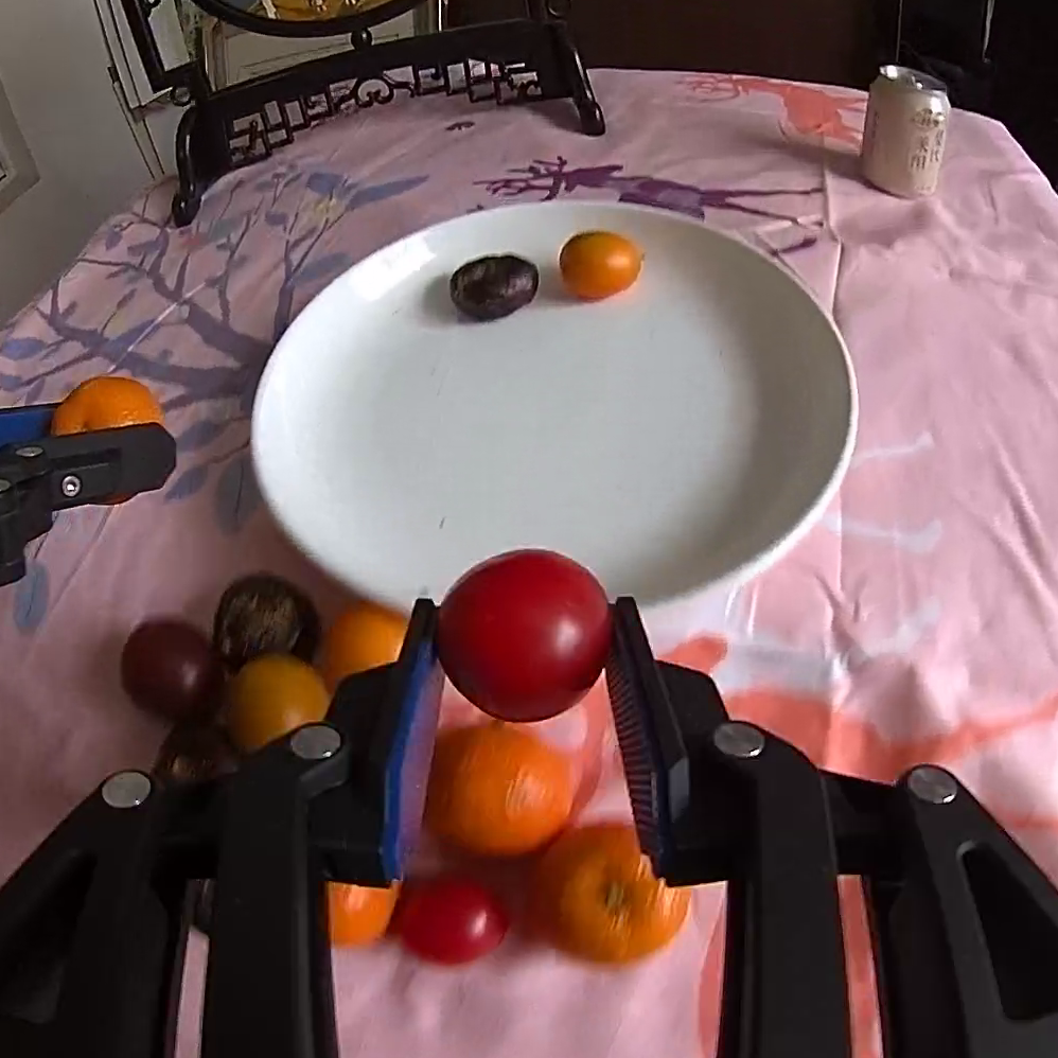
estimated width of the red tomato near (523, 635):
3 centimeters
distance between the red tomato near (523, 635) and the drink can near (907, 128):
45 centimeters
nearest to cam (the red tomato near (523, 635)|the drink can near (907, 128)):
the red tomato
